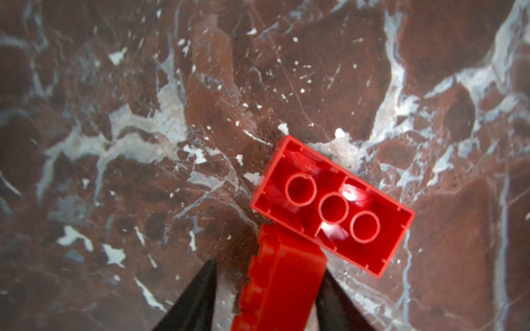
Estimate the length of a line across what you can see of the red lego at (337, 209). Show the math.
Real size ≈ 6.5 cm
Edge pixels: (265, 168), (398, 245)
Size in pixels = sqrt((398 - 265)^2 + (245 - 168)^2) = 154 px
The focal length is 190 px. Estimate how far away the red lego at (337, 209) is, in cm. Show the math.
Distance from the camera = focal length * real size / size in pixels = 190 * 6.5 / 154 = 8.0 cm
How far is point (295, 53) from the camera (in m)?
0.095
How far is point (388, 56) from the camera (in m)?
0.097
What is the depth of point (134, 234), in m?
0.097
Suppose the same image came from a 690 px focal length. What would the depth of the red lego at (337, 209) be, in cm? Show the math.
Distance from the camera = focal length * real size / size in pixels = 690 * 6.5 / 154 = 29.1 cm
